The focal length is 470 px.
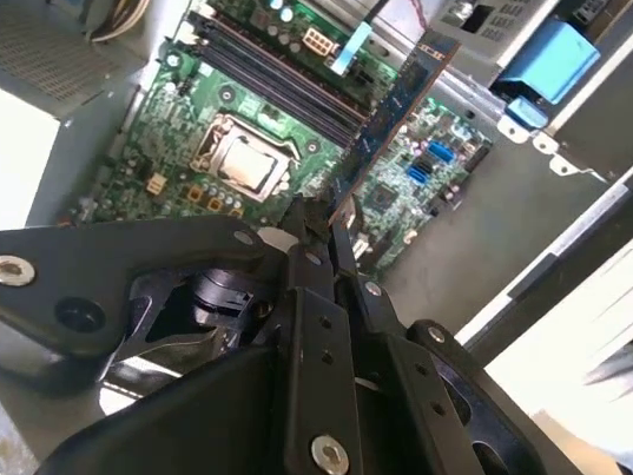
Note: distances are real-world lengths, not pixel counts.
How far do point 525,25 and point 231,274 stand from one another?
0.182m

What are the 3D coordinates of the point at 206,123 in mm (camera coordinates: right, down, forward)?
(-83, -87, 353)

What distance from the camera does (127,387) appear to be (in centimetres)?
28.8

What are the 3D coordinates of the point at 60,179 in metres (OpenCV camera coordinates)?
(-0.145, -0.033, 0.259)

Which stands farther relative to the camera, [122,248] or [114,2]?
[114,2]

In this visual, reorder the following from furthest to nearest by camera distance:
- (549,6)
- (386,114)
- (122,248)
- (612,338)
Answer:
(612,338) > (549,6) > (386,114) > (122,248)

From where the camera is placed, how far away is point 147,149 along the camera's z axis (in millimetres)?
362

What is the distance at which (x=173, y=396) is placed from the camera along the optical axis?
0.067 m

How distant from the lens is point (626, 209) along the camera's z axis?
227 millimetres

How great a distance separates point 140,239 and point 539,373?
56.0 cm

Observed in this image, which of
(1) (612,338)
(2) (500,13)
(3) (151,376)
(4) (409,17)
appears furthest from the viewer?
(1) (612,338)

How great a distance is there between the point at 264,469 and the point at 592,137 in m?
0.245

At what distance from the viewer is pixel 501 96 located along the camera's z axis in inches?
8.78

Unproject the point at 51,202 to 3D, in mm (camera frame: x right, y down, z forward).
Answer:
(-154, -20, 265)

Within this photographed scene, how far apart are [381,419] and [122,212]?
0.355 m

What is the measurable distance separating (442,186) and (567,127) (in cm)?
14.9

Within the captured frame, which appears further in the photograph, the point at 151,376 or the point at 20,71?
the point at 151,376

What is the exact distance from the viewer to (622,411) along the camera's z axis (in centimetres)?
94.3

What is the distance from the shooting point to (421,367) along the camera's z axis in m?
0.091

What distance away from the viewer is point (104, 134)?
315 mm

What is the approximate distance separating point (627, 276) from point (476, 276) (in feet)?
0.850

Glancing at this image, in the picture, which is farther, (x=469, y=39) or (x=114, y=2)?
(x=114, y=2)

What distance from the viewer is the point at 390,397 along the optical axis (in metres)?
0.086
